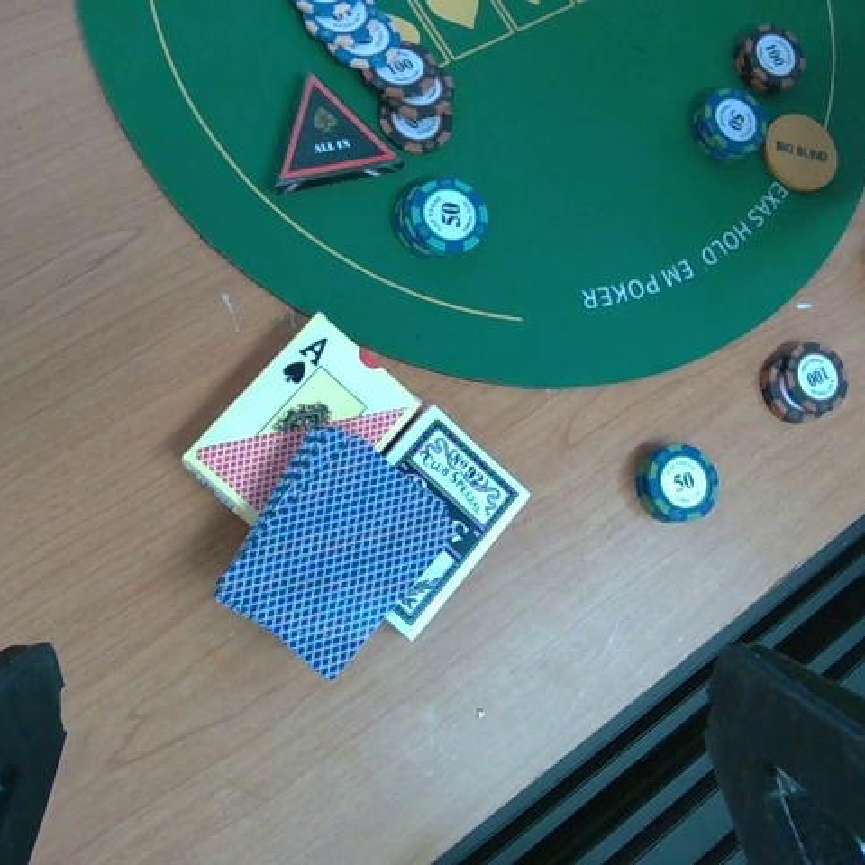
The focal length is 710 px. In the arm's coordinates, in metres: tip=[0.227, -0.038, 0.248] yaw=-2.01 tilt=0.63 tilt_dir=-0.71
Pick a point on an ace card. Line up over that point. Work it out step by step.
Ace card: at (321, 382)
Spot straight below the gripper: (293, 602)
Error right in the image ≈ 0.013 m
Error up in the image ≈ 0.098 m
Image right, in the arm's axes = (cos(yaw), sin(yaw)) = (cos(-2.01), sin(-2.01)) = (-0.425, -0.905)
Image up, in the arm's axes = (-sin(yaw), cos(yaw)) = (0.905, -0.425)
Move = error right · image right + error up · image up = 0.013 · (-0.425, -0.905) + 0.098 · (0.905, -0.425) = (0.083, -0.053) m
Target = tip + move = (0.227, -0.038) + (0.083, -0.053) = (0.310, -0.091) m
Distance to move = √(0.083² + (-0.053)²) = 0.098 m
Lined up before moving (within 0.02 m)? 0.098 ≥ 0.02, so no
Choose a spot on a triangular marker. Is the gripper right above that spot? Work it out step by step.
Triangular marker: at (334, 145)
Spot straight below the gripper: (293, 602)
Error right in the image ≈ 0.018 m
Error up in the image ≈ 0.223 m
Image right, in the arm's axes = (cos(yaw), sin(yaw)) = (cos(-2.01), sin(-2.01)) = (-0.425, -0.905)
Image up, in the arm's axes = (-sin(yaw), cos(yaw)) = (0.905, -0.425)
Move = error right · image right + error up · image up = 0.018 · (-0.425, -0.905) + 0.223 · (0.905, -0.425) = (0.194, -0.111) m
Target = tip + move = (0.227, -0.038) + (0.194, -0.111) = (0.421, -0.149) m
Distance to move = √(0.194² + (-0.111)²) = 0.224 m
Lined up (within 0.02 m)? 0.224 ≥ 0.02, so no
